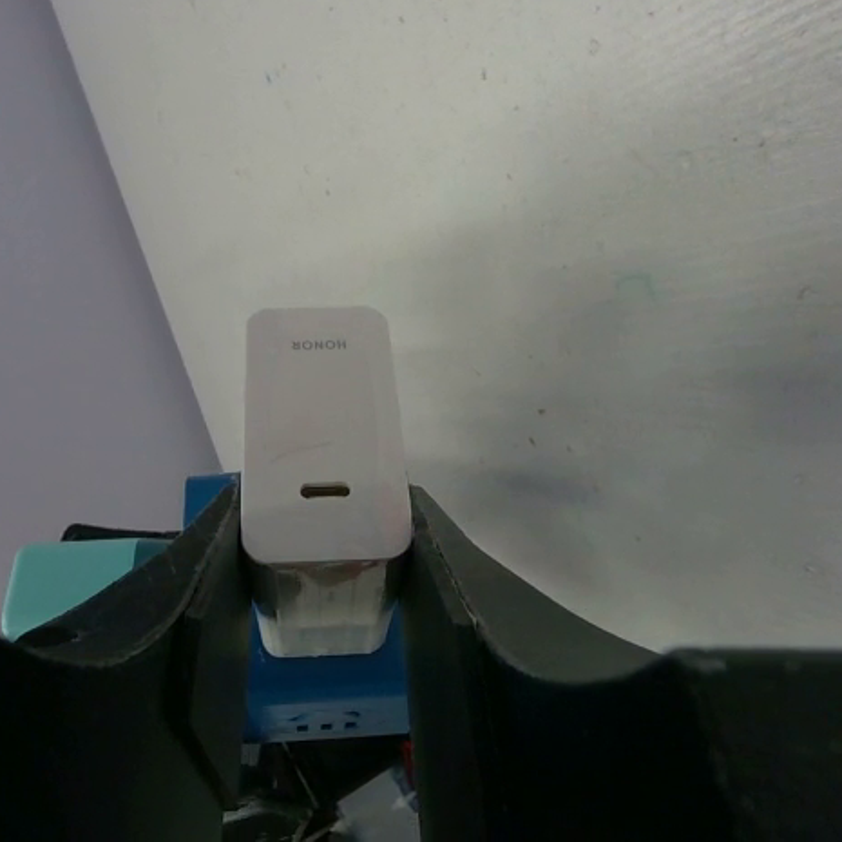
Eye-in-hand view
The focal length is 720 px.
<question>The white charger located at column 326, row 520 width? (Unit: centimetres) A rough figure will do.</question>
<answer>3 centimetres</answer>
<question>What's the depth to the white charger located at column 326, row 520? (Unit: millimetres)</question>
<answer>120 millimetres</answer>
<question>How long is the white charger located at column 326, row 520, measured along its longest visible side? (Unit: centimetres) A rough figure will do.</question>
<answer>7 centimetres</answer>
